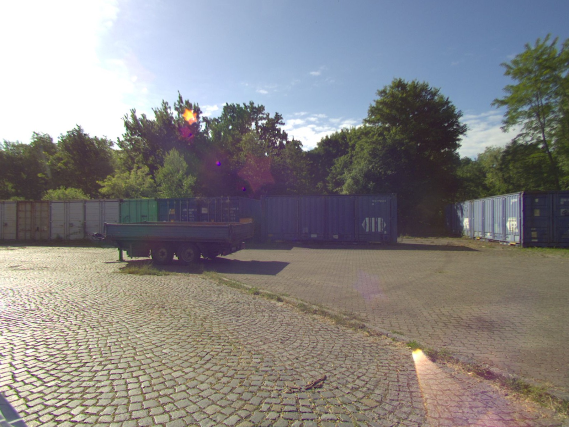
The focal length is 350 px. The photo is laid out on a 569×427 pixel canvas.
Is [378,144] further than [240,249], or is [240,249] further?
[378,144]

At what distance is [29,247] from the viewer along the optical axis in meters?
18.7

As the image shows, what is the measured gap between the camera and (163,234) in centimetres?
1161

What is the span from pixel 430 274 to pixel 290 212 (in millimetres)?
10405

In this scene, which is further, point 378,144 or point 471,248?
point 378,144

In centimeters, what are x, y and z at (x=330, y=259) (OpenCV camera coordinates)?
(161, 160, 1266)

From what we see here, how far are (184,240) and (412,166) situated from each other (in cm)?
2974

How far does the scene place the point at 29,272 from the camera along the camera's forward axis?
33.9ft

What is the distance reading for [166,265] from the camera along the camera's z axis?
11789mm

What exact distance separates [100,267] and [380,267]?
8845 millimetres

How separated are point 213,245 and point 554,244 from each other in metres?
15.8

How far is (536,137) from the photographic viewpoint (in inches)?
1268

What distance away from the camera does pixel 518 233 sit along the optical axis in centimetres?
1777

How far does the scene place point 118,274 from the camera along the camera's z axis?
9795 mm

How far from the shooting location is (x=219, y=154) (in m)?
43.3

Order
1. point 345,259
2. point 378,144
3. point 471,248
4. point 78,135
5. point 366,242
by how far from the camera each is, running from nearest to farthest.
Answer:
point 345,259
point 471,248
point 366,242
point 378,144
point 78,135

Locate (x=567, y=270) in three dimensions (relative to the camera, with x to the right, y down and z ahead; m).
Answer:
(7.43, 1.46, 9.68)

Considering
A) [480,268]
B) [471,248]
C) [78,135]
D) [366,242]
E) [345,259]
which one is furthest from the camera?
[78,135]

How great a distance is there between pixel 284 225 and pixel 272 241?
1098mm

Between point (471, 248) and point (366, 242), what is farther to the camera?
point (366, 242)

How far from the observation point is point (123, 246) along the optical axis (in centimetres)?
1251

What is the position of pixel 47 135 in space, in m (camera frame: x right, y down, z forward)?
(-33.78, -10.77, 48.93)

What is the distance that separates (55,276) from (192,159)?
32780 millimetres
